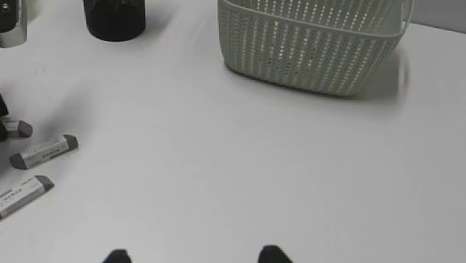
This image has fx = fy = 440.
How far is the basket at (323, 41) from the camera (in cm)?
46.5
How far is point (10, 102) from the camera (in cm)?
48.5
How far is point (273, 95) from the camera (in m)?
0.518
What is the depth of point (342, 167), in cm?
45.3
